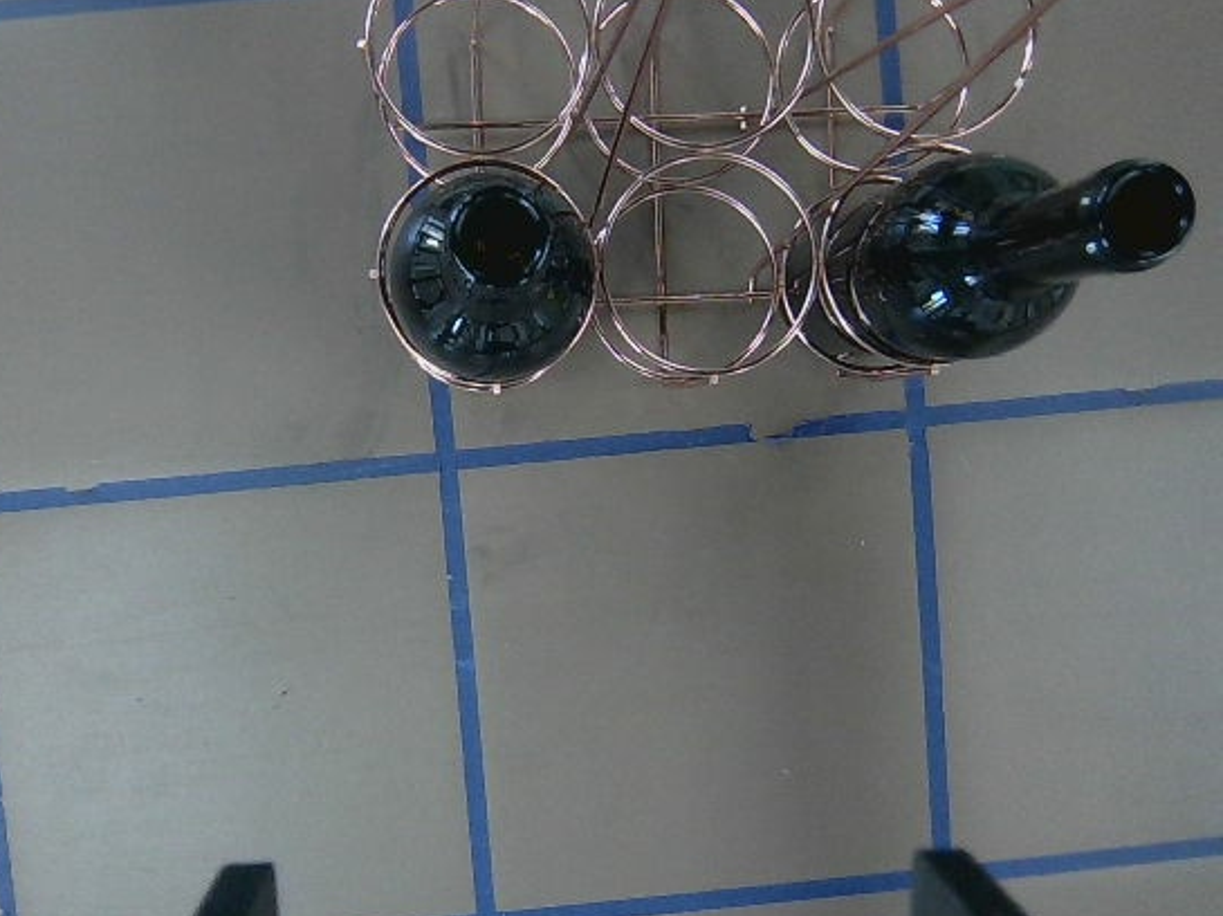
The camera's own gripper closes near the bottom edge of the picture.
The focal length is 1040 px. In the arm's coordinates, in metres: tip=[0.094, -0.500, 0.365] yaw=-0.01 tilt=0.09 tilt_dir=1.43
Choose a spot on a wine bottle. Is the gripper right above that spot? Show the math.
Wine bottle: at (957, 266)
Where the gripper would land: (529, 604)
Offset right in the image ≈ 0.140 m
Offset up in the image ≈ 0.131 m
Image right, in the arm's axes = (cos(yaw), sin(yaw)) = (cos(-0.01), sin(-0.01)) = (1.000, -0.010)
Image up, in the arm's axes = (-sin(yaw), cos(yaw)) = (0.010, 1.000)
Move = offset right · image right + offset up · image up = 0.140 · (1.000, -0.010) + 0.131 · (0.010, 1.000) = (0.141, 0.130) m
Target = tip + move = (0.094, -0.500) + (0.141, 0.130) = (0.235, -0.370) m
Distance to move = √(0.141² + 0.130²) = 0.192 m
Lined up (within 0.02 m)? 0.192 ≥ 0.02, so no
